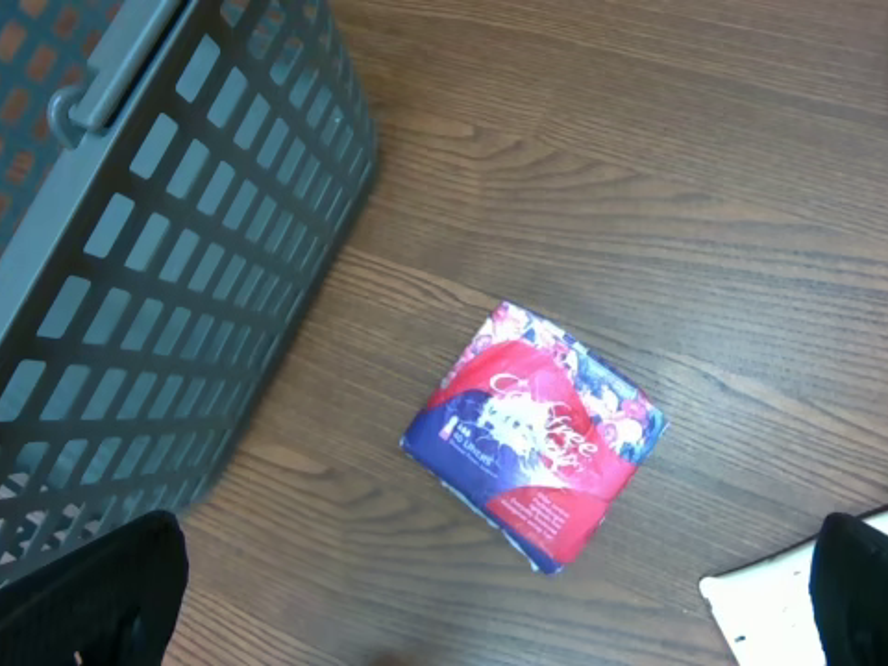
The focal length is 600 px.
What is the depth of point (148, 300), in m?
0.276
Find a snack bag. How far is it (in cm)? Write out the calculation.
Location: (533, 433)
Endpoints: (448, 374), (614, 498)
Apparent span = sqrt((614 - 448)^2 + (498 - 374)^2) = 207 px
True span ≈ 13.0 cm
Distance from the camera = focal length * true span / apparent span = 600 * 13.0 / 207 = 37.7 cm
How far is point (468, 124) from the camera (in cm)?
47.5
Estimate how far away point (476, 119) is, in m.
0.474
